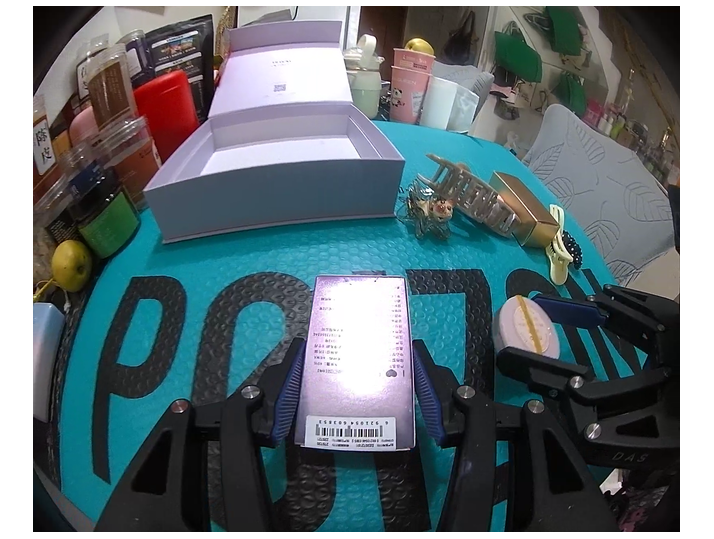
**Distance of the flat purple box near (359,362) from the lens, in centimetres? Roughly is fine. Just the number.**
11

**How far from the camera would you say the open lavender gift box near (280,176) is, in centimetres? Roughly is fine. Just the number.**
17

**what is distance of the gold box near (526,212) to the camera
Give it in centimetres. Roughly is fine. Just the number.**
20

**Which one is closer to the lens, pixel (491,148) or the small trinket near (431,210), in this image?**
small trinket near (431,210)

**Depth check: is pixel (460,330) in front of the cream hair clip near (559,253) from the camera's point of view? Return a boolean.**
True

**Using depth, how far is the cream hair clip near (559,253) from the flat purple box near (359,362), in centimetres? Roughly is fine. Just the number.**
22

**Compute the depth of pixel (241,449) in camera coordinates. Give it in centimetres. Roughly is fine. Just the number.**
5

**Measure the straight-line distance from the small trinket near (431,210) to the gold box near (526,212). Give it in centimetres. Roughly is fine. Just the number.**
11

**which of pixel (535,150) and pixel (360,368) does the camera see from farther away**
pixel (535,150)

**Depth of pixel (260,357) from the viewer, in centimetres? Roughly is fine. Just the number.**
13

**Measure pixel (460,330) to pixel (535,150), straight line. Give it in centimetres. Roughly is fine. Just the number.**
56

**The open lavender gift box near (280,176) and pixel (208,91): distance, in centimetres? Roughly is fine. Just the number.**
35

